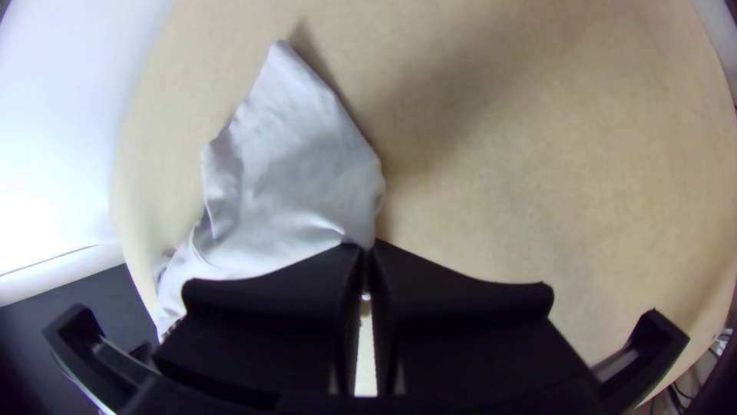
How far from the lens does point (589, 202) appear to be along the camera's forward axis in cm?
10.8

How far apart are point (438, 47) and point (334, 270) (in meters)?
0.126

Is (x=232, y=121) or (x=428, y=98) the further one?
(x=232, y=121)

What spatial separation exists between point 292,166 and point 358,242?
8.1 cm

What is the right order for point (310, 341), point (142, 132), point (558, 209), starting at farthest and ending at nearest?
point (142, 132)
point (558, 209)
point (310, 341)

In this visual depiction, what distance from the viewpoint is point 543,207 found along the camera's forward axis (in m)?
0.121

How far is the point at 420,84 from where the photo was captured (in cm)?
13.9

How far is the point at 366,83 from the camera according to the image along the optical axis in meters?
0.151

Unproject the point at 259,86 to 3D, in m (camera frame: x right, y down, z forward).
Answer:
(-0.074, -0.061, 0.164)

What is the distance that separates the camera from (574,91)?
104mm

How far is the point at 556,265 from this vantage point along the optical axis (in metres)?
0.120

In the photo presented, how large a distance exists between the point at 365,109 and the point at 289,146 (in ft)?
0.174

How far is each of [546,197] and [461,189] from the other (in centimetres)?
5.0

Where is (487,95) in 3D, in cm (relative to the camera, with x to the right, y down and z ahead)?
(6.4, -4.2, 12.6)

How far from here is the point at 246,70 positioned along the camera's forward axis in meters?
0.189

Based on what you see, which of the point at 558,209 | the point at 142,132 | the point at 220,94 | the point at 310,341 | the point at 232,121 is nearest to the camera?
the point at 310,341

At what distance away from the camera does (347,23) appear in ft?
0.491

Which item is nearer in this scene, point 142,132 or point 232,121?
point 232,121

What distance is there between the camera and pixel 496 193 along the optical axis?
0.430ft

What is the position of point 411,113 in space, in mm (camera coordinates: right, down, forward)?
(25, -35, 144)

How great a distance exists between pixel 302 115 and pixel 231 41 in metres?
0.125

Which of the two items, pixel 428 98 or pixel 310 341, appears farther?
pixel 428 98

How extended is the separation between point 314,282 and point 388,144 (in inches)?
4.29
